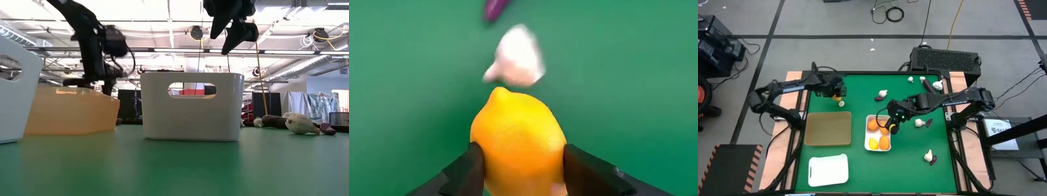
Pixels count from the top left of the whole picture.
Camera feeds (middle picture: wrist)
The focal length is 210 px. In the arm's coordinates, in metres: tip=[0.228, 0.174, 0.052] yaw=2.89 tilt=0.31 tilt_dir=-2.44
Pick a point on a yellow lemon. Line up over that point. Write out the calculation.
Yellow lemon: pixel (518, 150)
Where the gripper would land: (521, 156)
Error right in the image ≈ -0.005 m
Error up in the image ≈ 0.006 m
Image right, in the arm's axes = (cos(yaw), sin(yaw)) = (cos(2.89), sin(2.89)) = (-0.969, 0.249)
Image up, in the arm's axes = (-sin(yaw), cos(yaw)) = (-0.249, -0.969)
Move = error right × image right + error up × image up = -0.005 × (-0.969, 0.249) + 0.006 × (-0.249, -0.969) = (0.003, -0.007) m
Goal = tip + move = (0.228, 0.174) + (0.003, -0.007) = (0.231, 0.167) m
Length of the move = √(0.003² + (-0.007)²) = 0.008 m
Lined up before moving (within 0.02 m)? 0.008 < 0.02, so yes
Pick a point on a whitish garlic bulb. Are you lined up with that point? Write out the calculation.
Whitish garlic bulb: pixel (516, 55)
Where the gripper would land: (521, 156)
Error right in the image ≈ 0.004 m
Error up in the image ≈ 0.056 m
Image right, in the arm's axes = (cos(yaw), sin(yaw)) = (cos(2.89), sin(2.89)) = (-0.969, 0.249)
Image up, in the arm's axes = (-sin(yaw), cos(yaw)) = (-0.249, -0.969)
Move = error right × image right + error up × image up = 0.004 × (-0.969, 0.249) + 0.056 × (-0.249, -0.969) = (-0.018, -0.053) m
Goal = tip + move = (0.228, 0.174) + (-0.018, -0.053) = (0.210, 0.121) m
Length of the move = √((-0.018)² + (-0.053)²) = 0.056 m
Lined up (within 0.02 m)? 0.056 ≥ 0.02, so no
